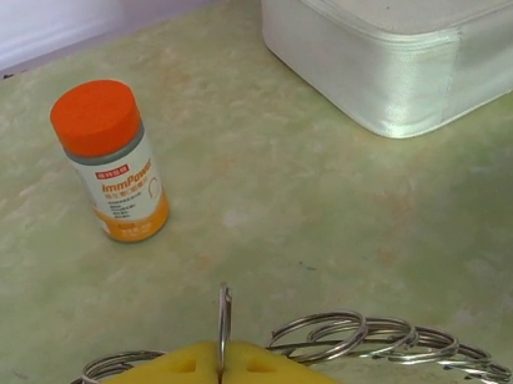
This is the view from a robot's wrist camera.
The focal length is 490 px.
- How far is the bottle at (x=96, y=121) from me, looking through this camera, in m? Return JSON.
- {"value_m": 0.283}
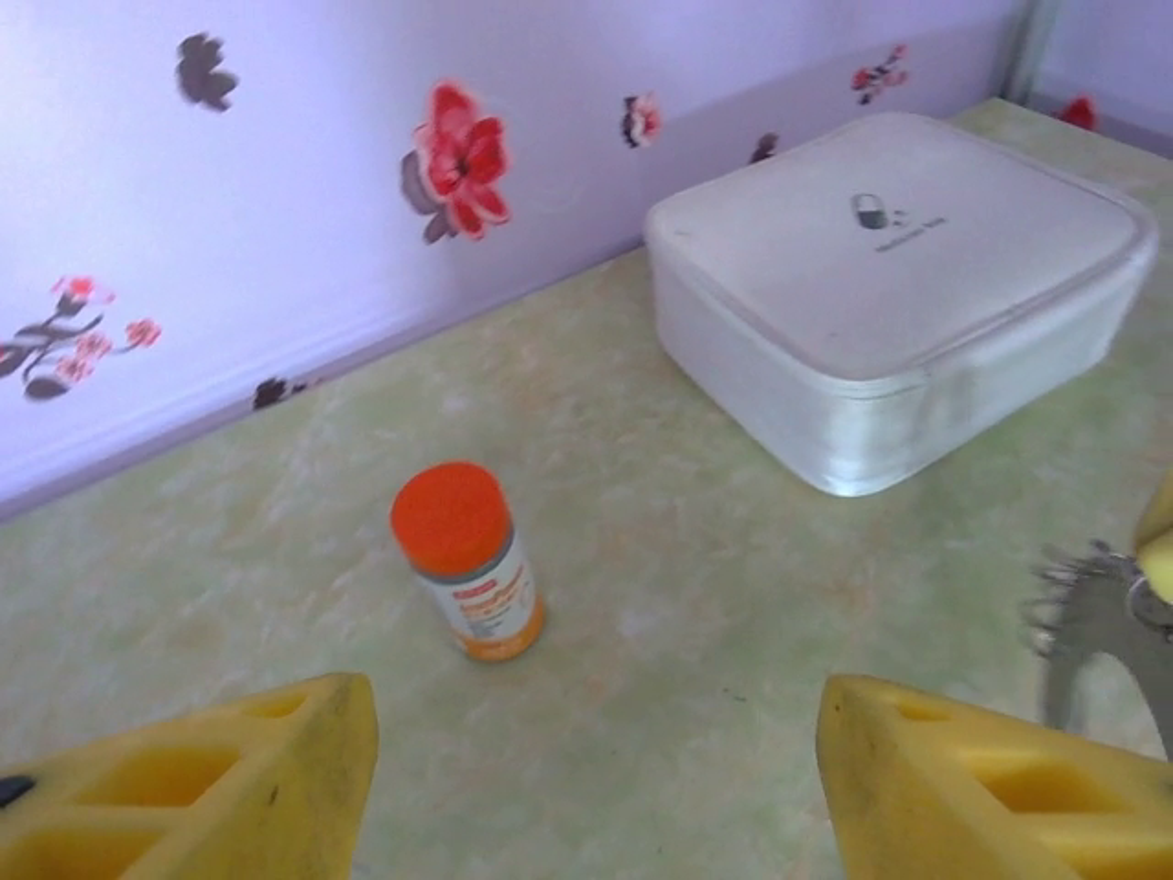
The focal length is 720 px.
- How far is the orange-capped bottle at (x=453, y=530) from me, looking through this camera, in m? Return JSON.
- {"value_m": 0.313}
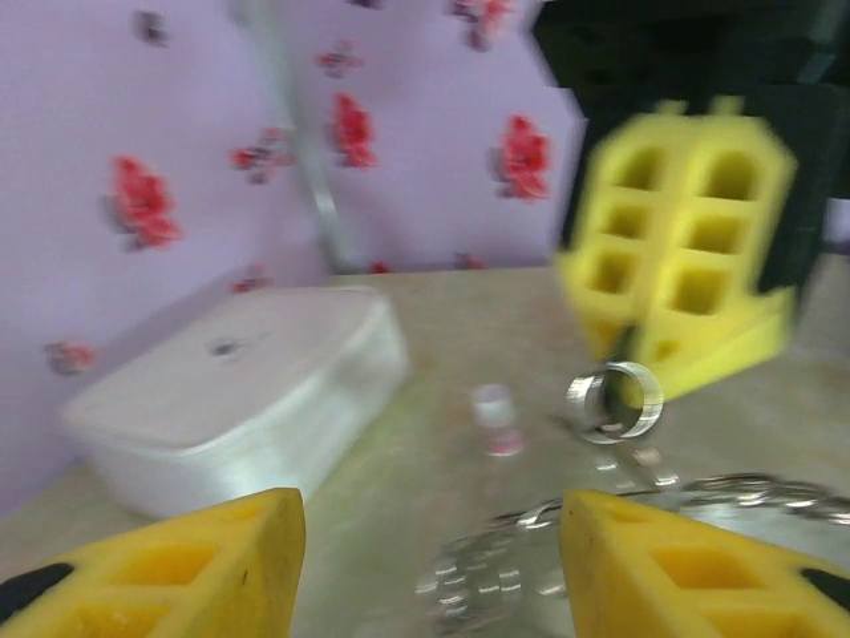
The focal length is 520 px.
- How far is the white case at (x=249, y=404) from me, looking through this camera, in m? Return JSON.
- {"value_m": 0.387}
